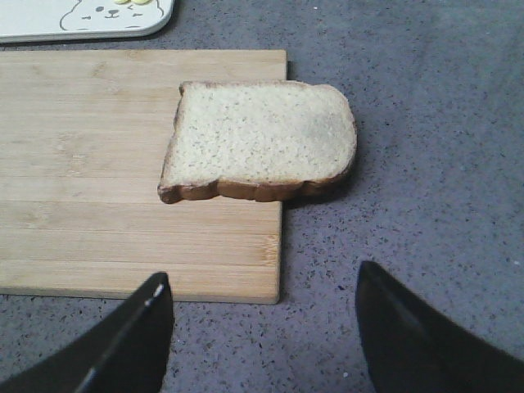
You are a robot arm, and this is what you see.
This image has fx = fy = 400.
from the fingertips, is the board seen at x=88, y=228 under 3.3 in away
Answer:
no
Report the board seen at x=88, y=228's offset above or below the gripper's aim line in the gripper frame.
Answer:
2.1 in down
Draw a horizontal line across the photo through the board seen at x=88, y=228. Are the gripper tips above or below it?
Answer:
below
